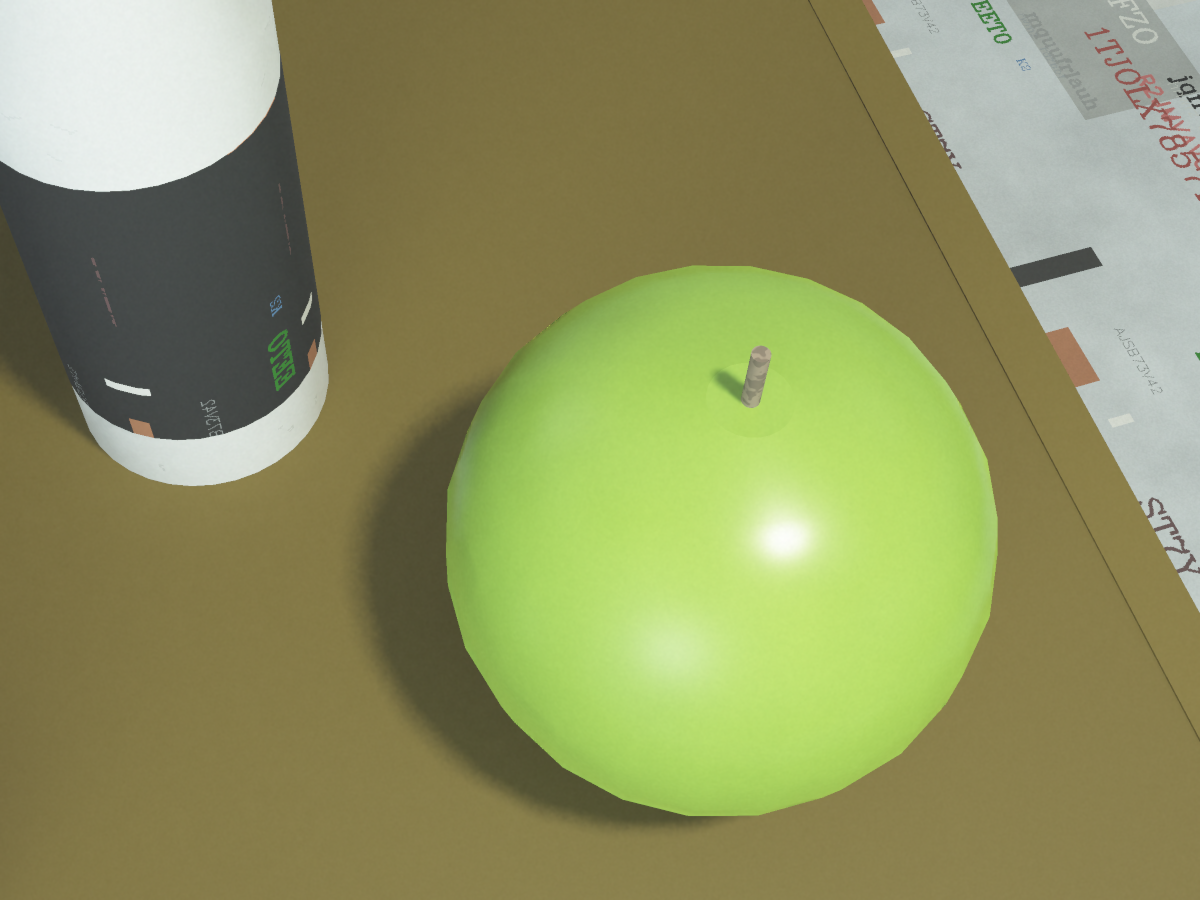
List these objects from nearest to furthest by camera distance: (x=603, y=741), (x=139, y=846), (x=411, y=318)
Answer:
(x=603, y=741) → (x=139, y=846) → (x=411, y=318)

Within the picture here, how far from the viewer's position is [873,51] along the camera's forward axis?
34.7cm

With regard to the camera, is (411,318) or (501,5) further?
(501,5)

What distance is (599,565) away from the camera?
8.15 inches

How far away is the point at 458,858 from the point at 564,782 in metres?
0.020

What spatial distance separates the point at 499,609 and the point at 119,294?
74mm

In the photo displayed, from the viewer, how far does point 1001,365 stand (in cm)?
30.6

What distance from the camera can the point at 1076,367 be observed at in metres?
0.574

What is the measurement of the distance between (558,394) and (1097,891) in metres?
0.118

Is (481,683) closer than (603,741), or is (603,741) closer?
(603,741)

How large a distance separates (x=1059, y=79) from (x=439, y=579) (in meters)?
0.455

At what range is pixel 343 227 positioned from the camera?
315 millimetres

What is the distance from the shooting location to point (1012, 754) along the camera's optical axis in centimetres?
26.6

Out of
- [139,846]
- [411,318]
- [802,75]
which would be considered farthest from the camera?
[802,75]

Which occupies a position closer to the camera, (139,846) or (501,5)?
(139,846)

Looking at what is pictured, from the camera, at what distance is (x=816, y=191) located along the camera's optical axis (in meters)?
0.326

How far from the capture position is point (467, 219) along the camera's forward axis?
31.8 cm

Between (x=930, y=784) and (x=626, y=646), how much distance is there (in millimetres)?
80

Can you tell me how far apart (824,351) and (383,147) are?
0.139 m

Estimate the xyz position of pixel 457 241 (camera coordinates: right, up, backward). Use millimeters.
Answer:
(-27, 40, -315)

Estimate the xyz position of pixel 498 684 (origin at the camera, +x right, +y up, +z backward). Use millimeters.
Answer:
(-14, -32, -227)

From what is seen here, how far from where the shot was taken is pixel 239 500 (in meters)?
0.283

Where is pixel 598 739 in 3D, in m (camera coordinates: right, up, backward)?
(0.000, -0.038, -0.217)
